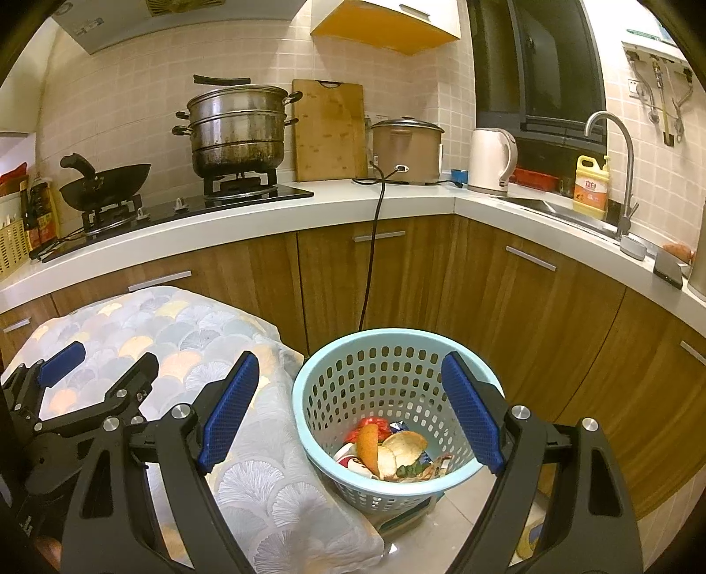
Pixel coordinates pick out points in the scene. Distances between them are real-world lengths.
Query: how far apart pixel x=233, y=461 and pixel x=535, y=350
Result: 674 millimeters
Query: Pixel x=257, y=228 or pixel x=458, y=472: which one is farther away from the camera?
Result: pixel x=257, y=228
Query: I'm trying to figure out if pixel x=535, y=350 or pixel x=218, y=186 is closer to the camera. Which?
Result: pixel x=535, y=350
Query: From the camera, how far is pixel x=475, y=73?
Result: 1023 millimeters
Query: Of pixel x=233, y=461 and pixel x=411, y=396, which sits deeper in the scene?
Result: pixel x=411, y=396
